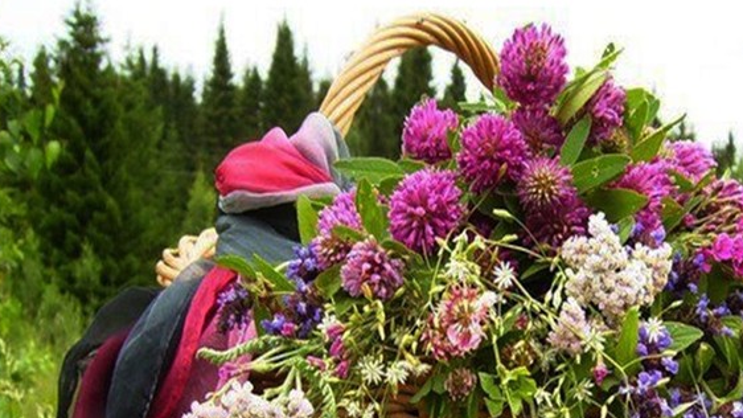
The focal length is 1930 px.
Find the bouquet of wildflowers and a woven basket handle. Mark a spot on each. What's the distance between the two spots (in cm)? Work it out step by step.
Bouquet of wildflowers: pixel (555, 322), depth ≈ 107.2 cm
Woven basket handle: pixel (357, 90), depth ≈ 136.0 cm
Gap in the image plane ≈ 22.0 cm
Depth gap = 136.0 − 107.2 = 28.8 cm
Total distance = √(gap in the image plane² + depth gap²) = √(22.0² + 28.8²) = 36.2 cm
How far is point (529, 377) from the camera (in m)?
1.071
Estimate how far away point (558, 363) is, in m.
1.091
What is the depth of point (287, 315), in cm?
114.0
